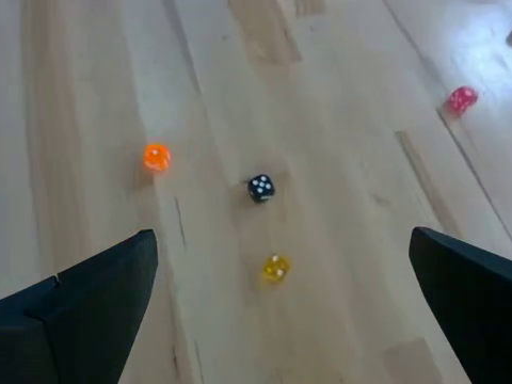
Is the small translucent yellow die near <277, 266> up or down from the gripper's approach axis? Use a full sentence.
To aim directly at the small translucent yellow die near <277, 266>, the end effector must shift, in its own frame, down.

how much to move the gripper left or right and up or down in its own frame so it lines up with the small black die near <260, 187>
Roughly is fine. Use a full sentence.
To line the gripper up with the small black die near <260, 187> in its own frame, it should move 1 centimeter to the left and 2 centimeters down.

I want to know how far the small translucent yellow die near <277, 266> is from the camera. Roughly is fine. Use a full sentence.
The small translucent yellow die near <277, 266> is at a depth of 21 centimeters.

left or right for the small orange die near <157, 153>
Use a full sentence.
Horizontally, the small orange die near <157, 153> is offset from the gripper to the left.

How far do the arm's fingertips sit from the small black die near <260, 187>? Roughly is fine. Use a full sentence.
The small black die near <260, 187> sits 11 centimeters from the gripper's fingertips.

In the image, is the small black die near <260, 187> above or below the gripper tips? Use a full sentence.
The small black die near <260, 187> appears above the gripper tips in the image.

